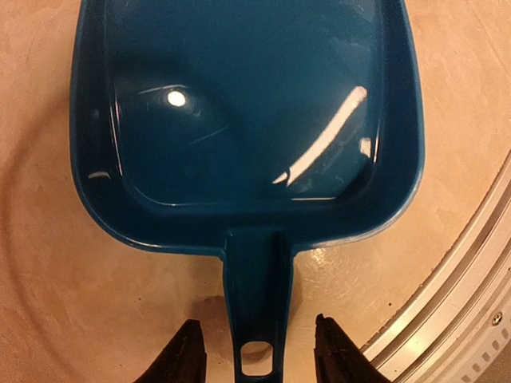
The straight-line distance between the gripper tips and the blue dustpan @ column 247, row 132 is 72 millimetres.
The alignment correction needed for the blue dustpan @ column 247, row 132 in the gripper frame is 4 millimetres to the left and 63 millimetres up.
